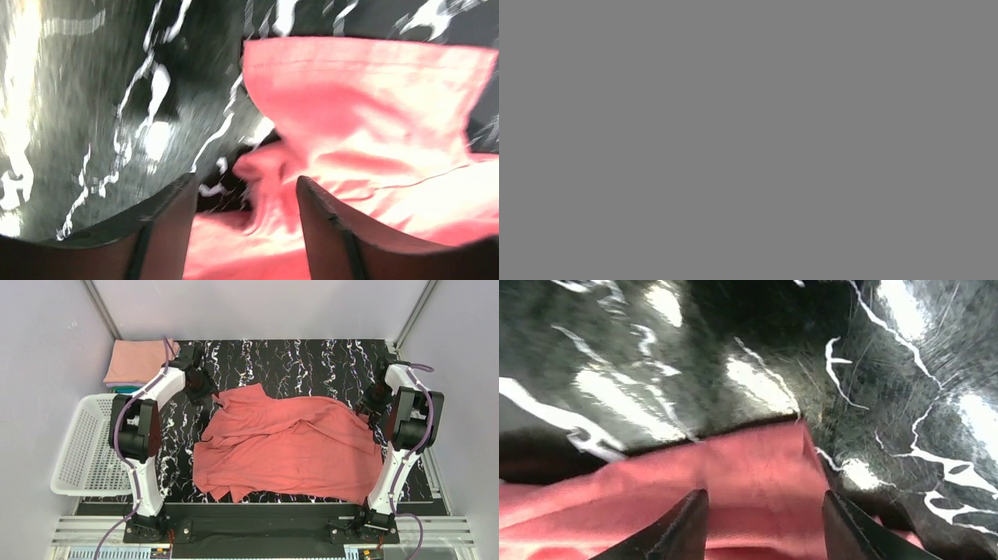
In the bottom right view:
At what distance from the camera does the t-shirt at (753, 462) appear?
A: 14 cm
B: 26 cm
A
